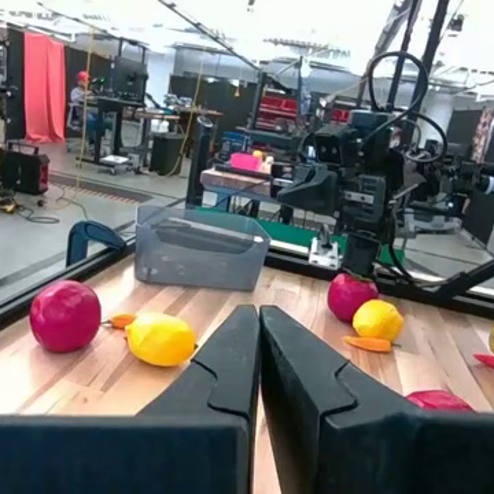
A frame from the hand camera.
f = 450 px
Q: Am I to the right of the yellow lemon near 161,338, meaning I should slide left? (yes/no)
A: yes
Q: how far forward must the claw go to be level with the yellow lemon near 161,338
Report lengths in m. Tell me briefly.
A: Around 0.268m to go.
